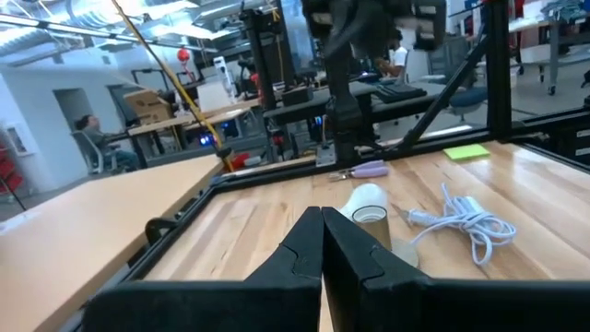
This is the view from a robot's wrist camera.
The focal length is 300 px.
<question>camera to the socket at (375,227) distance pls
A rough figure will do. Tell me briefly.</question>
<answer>Around 33 cm.</answer>
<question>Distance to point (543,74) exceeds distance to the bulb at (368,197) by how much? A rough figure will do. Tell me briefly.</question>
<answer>By about 343 cm.</answer>
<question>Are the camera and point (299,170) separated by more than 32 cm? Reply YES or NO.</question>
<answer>YES</answer>
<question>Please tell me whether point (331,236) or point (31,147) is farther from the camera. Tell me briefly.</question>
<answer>Point (31,147) is further.</answer>
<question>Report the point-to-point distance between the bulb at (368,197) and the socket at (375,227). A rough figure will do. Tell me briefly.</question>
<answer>I'd say 10 cm.</answer>
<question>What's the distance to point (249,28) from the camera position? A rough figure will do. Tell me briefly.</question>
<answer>About 116 cm from the camera.</answer>
